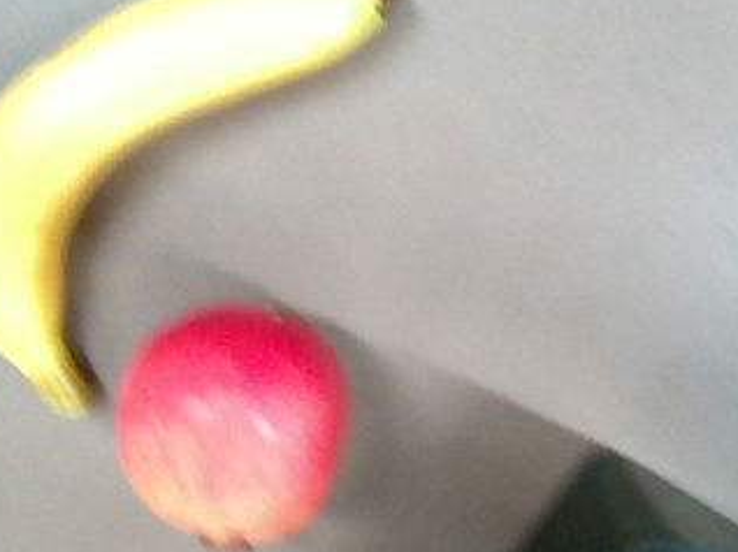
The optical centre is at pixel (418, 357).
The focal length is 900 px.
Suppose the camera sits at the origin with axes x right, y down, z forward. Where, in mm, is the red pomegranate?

(-56, 20, 270)

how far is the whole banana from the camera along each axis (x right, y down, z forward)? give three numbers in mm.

(-94, -82, 276)

